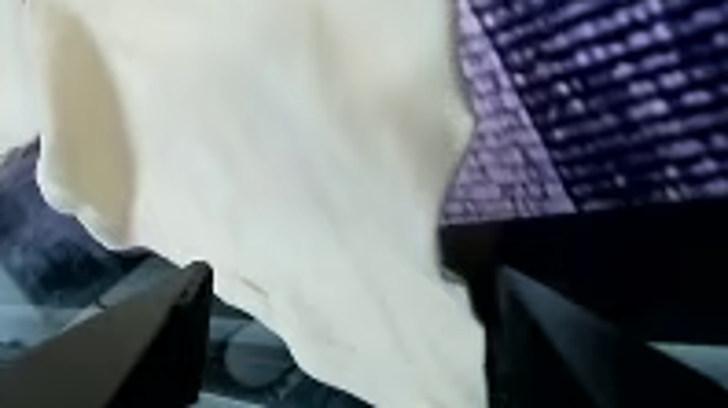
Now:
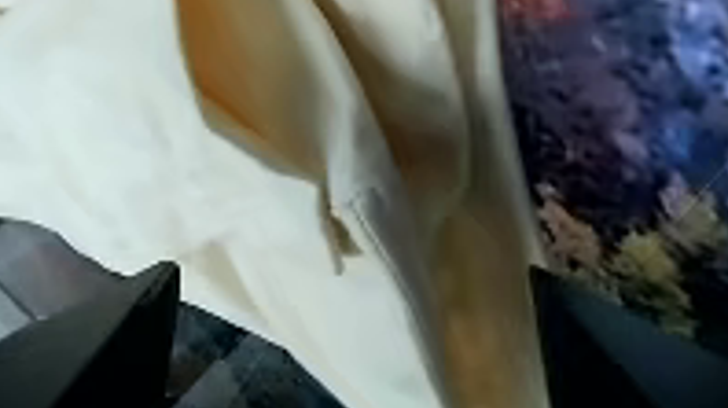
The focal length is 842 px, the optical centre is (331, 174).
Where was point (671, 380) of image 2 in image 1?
on the gripper
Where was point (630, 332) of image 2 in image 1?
on the gripper
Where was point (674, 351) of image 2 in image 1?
on the gripper
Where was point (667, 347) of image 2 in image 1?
on the gripper
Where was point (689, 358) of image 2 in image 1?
on the gripper
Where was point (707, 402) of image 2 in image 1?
on the gripper
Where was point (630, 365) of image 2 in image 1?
on the gripper
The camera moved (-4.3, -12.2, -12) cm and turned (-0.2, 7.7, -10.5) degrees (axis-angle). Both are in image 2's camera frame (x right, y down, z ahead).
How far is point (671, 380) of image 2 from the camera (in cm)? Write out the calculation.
Same point in image 1: it moves with the camera, so can't triangulate
Depth ≈ 12.8 cm
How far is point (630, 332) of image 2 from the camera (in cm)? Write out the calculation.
Same point in image 1: it moves with the camera, so can't triangulate
Depth ≈ 14.7 cm
